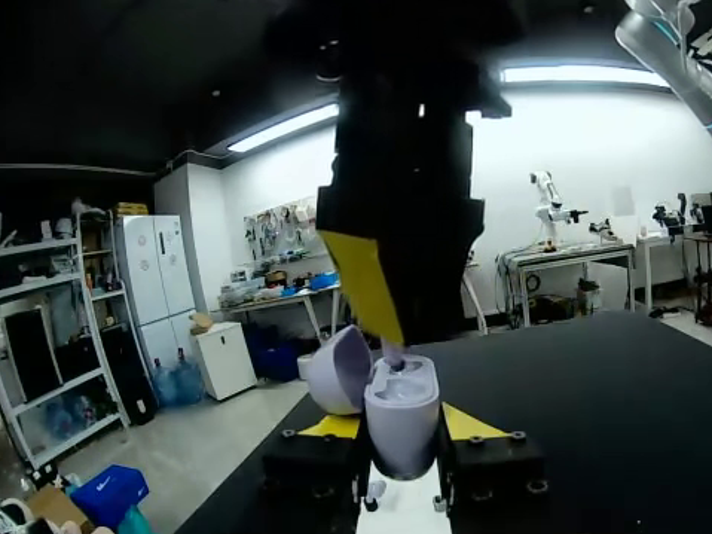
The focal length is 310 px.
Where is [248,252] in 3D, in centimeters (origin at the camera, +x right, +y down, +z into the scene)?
(-132.2, -19.3, 371.2)

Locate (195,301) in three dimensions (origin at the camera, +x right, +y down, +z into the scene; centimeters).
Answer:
(-188.1, 35.8, 329.6)

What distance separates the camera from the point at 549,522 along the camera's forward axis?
0.136ft

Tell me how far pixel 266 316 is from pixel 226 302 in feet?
1.581

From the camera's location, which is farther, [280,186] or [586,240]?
[280,186]

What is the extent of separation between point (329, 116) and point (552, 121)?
228.6 cm

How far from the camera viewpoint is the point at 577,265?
2513mm

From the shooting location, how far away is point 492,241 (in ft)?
9.137

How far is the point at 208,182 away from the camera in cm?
361.7

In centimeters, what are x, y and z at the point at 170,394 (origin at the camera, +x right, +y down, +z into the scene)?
(-180.5, 113.3, 240.6)

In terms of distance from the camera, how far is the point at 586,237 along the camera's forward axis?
7.388ft

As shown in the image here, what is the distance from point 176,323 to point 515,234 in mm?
3539

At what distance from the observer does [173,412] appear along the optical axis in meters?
2.300

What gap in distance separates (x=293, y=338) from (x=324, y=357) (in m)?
3.286

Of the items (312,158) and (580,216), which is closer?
(580,216)

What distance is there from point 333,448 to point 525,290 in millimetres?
2320

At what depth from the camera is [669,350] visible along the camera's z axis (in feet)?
0.938

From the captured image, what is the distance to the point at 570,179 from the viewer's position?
2.465 meters

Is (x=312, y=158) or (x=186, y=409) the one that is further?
(x=312, y=158)

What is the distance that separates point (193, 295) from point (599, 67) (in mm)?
4871

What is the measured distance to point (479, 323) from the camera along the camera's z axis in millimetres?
2819
